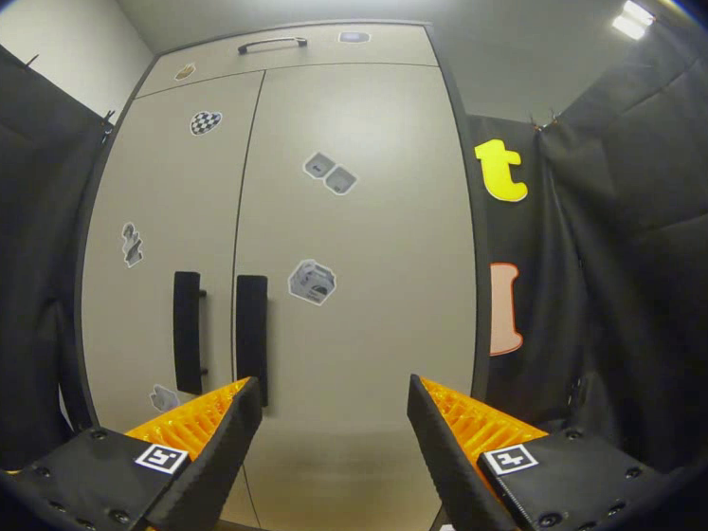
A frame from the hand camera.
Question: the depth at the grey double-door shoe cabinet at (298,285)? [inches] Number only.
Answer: 12.1

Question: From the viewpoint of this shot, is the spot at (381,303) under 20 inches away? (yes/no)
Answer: yes

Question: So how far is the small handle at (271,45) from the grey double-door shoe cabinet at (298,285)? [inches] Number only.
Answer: 17.7

